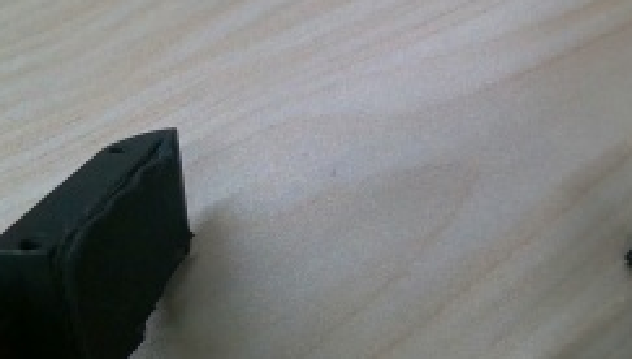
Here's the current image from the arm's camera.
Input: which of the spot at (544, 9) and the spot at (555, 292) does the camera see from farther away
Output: the spot at (544, 9)
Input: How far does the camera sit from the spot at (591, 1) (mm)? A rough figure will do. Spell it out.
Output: one hundred twenty-one millimetres
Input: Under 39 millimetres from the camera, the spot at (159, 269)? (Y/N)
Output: N
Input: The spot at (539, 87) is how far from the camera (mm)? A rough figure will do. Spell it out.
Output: one hundred thirteen millimetres
